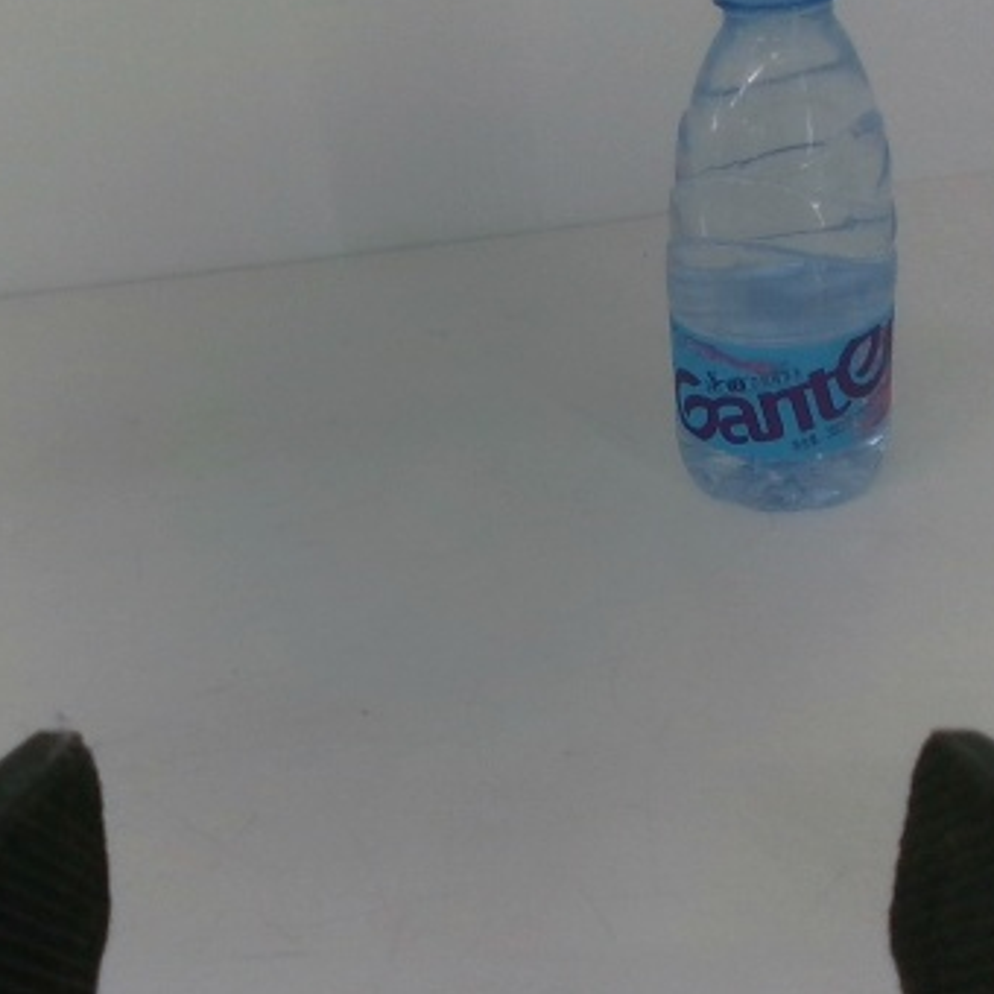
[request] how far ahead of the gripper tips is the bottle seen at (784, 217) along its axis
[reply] 10.5 inches
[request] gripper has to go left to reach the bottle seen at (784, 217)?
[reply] no
